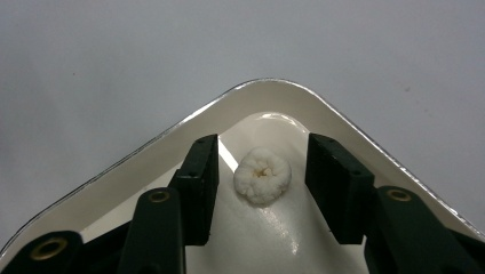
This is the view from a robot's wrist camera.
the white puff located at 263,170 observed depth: 10.4 centimeters.
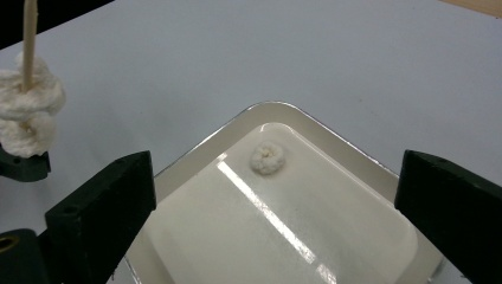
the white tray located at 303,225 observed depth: 16.0 centimeters.
